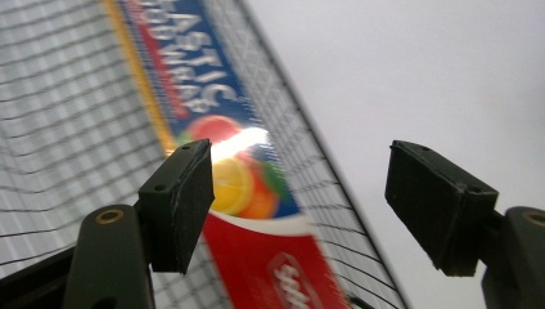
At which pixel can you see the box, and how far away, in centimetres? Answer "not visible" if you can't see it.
(257, 193), 14.4 centimetres
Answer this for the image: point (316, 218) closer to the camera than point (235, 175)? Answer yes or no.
no
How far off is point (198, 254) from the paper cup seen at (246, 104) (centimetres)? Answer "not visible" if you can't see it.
not visible
